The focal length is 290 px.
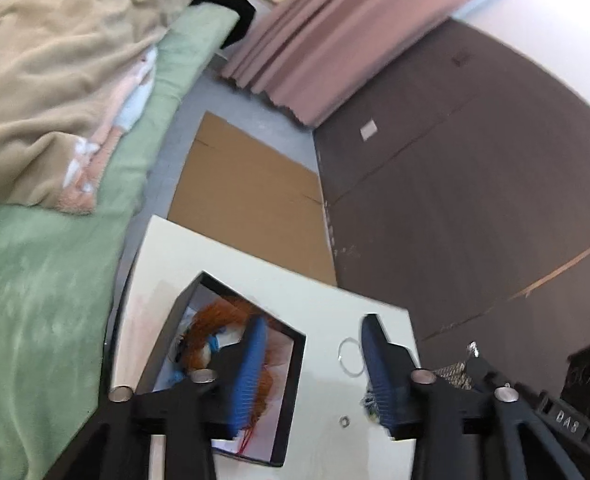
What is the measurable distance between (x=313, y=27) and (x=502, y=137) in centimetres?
100.4

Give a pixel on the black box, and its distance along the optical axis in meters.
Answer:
(293, 385), 0.203 meters

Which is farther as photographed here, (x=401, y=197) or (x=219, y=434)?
(x=401, y=197)

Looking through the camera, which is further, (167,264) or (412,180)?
(412,180)

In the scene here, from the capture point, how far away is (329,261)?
3.859ft

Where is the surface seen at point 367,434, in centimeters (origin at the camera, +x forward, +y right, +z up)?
(28.2, 8.4, -23.5)

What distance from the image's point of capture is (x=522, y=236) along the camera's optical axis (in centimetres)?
61.1

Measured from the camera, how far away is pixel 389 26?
1.127 metres

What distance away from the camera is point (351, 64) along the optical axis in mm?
1310

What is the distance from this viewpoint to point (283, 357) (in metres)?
0.228

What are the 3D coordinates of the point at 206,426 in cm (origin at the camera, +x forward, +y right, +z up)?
(6.1, -2.4, -4.8)

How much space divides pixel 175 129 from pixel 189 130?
69 mm

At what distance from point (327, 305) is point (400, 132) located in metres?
1.048

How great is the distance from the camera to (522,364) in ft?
1.626

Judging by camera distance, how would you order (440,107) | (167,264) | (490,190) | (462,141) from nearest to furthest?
(167,264) < (490,190) < (462,141) < (440,107)

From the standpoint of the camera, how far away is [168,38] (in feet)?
1.481

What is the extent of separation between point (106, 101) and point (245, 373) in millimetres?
324

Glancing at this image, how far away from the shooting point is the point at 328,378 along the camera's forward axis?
29.7 centimetres
